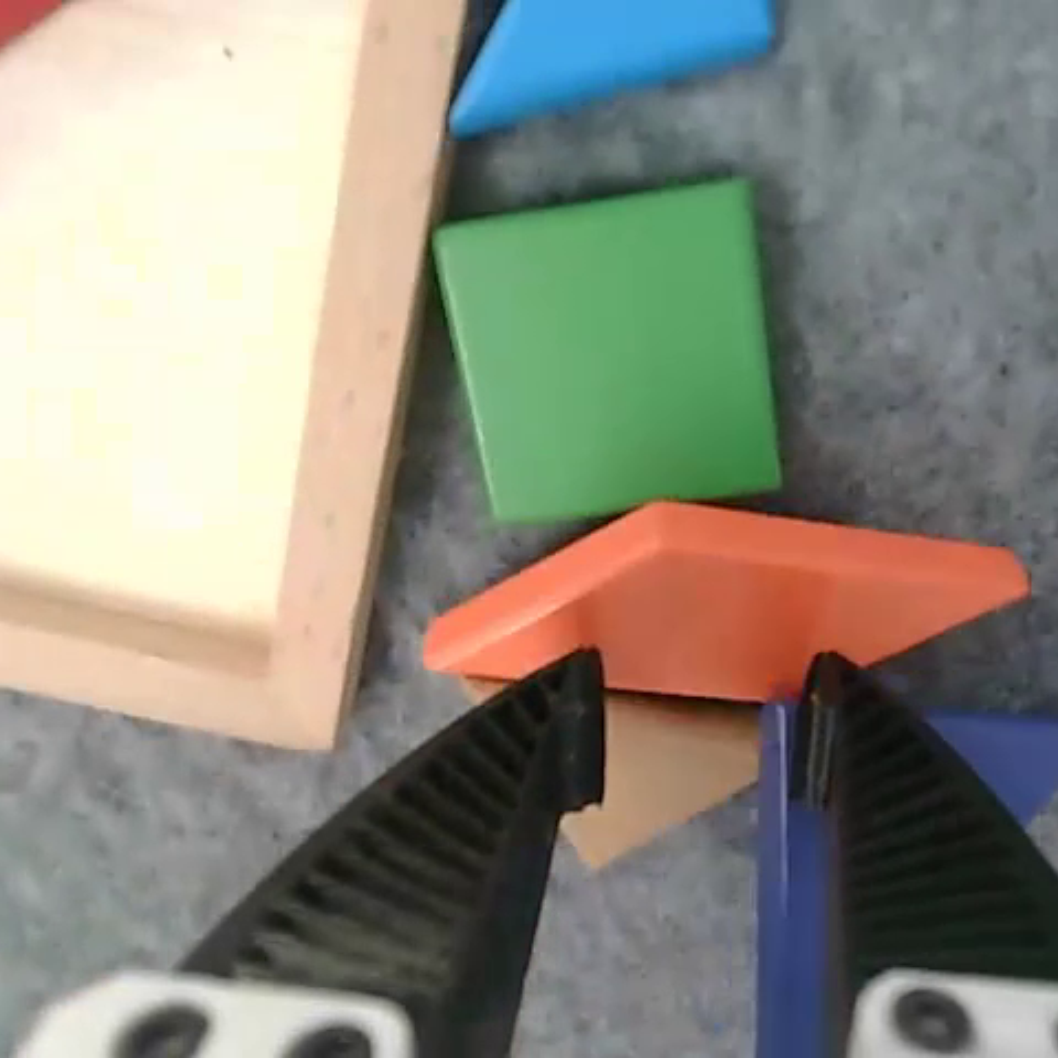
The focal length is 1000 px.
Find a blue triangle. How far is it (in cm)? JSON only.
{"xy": [556, 54], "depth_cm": 10.2}
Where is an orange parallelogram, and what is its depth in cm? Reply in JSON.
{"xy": [697, 600], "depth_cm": 11.5}
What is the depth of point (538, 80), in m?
0.102
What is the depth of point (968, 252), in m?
0.121
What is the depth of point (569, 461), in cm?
11.9
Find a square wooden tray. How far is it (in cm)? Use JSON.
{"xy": [199, 181], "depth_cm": 11.6}
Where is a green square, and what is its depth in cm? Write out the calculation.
Pixel: (605, 318)
Edge pixels: (463, 376), (762, 333)
Apparent size = sqrt((762 - 463)^2 + (376 - 333)^2) = 302 px
Actual size: about 3.5 cm
Depth = focal length * actual size / apparent size = 1000 * 3.5 / 302 = 11.6 cm
